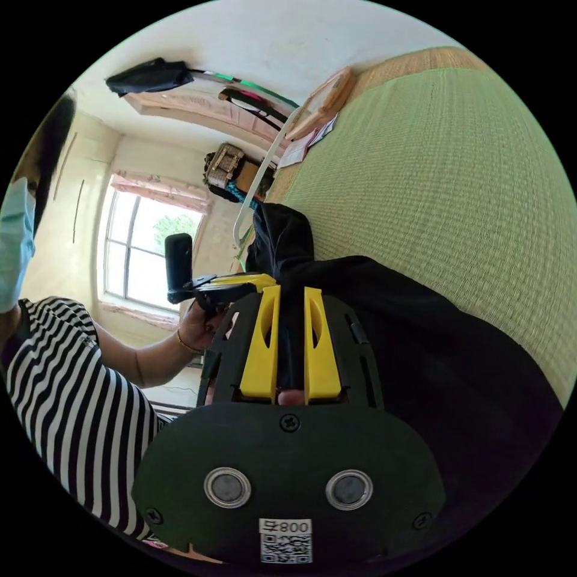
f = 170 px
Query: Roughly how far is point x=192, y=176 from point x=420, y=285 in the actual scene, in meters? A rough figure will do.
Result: around 2.95m
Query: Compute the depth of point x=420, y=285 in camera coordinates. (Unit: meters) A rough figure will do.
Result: around 0.12m
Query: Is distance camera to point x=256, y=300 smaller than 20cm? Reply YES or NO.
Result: YES
